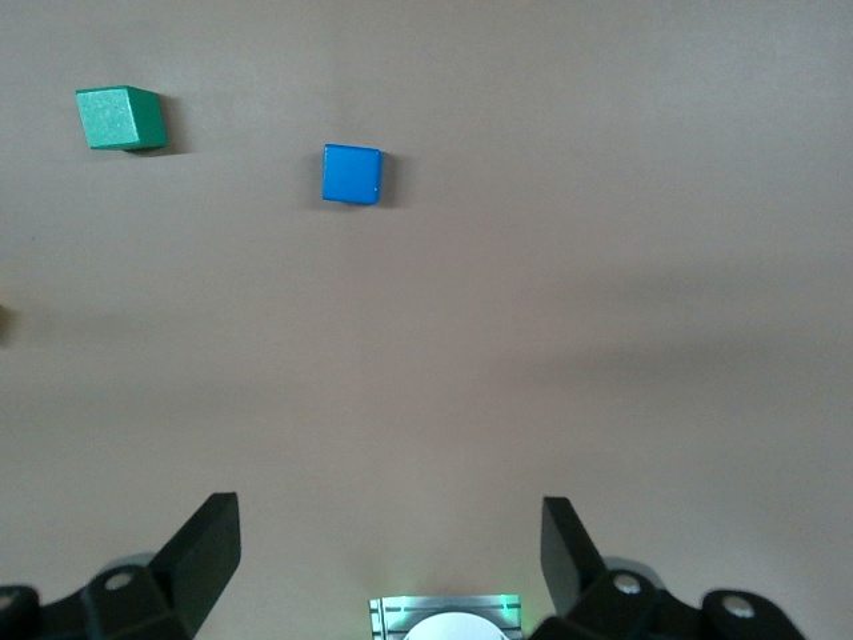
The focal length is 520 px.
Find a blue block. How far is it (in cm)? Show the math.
Pixel: (351, 167)
Edge pixels: (323, 172), (380, 177)
Span in pixels = √((380 − 323)² + (177 − 172)²) = 57 px
Real span ≈ 5.1 cm
Depth = focal length × real span / span in pixels = 520 × 5.1 / 57 = 46.5 cm
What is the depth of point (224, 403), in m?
0.577
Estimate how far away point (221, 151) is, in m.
0.502
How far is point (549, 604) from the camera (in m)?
0.648
